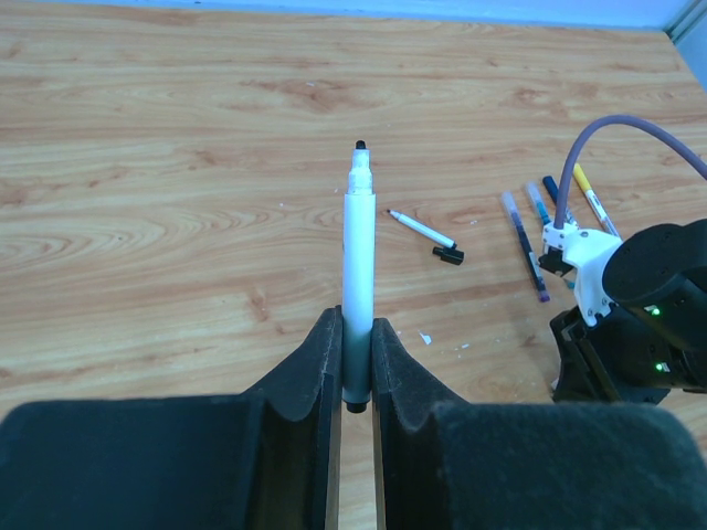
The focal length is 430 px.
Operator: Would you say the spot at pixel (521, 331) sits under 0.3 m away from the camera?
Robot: no
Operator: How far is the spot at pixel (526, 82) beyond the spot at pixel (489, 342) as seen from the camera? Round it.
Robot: about 0.19 m
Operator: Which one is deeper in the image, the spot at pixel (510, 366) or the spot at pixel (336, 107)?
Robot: the spot at pixel (336, 107)
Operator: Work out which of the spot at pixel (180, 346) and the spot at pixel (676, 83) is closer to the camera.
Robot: the spot at pixel (180, 346)
